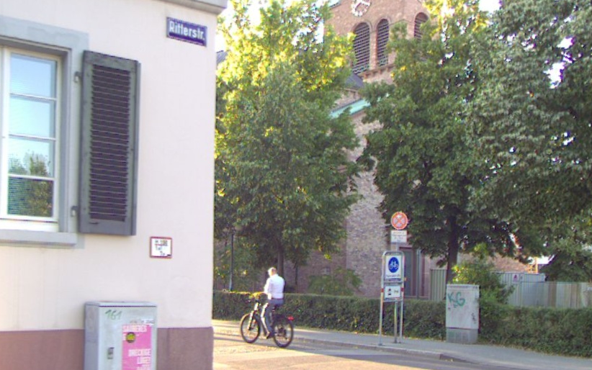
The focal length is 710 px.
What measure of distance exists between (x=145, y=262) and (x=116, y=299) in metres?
0.69

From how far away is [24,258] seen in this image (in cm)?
600

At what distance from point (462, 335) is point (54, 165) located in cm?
1402

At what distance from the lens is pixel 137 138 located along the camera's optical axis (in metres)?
6.82

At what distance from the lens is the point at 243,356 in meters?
13.4

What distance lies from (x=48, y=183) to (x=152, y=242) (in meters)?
1.13

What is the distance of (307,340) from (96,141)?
1173cm

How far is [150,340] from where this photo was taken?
6.44 meters

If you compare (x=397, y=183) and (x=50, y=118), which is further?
(x=397, y=183)

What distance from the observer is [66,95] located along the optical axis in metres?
6.38

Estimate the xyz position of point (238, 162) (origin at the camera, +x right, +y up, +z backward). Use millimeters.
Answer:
(-2034, 744, -24832)

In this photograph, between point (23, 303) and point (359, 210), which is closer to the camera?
point (23, 303)

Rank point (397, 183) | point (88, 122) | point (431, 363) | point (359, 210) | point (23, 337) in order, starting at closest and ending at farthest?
point (23, 337)
point (88, 122)
point (431, 363)
point (397, 183)
point (359, 210)

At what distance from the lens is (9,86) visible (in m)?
6.28

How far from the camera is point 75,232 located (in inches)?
249

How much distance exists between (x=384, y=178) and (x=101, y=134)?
36149mm

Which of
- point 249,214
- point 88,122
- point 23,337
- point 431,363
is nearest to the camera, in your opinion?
point 23,337

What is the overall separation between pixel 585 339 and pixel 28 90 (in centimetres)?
1390

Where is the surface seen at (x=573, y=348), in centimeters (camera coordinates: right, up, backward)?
(603, -351, -1638)

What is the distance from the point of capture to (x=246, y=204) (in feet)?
87.2

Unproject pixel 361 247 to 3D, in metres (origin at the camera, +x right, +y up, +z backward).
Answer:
(5.76, -5.48, -65.00)

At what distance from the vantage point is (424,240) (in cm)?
4129

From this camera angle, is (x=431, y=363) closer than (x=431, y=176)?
Yes
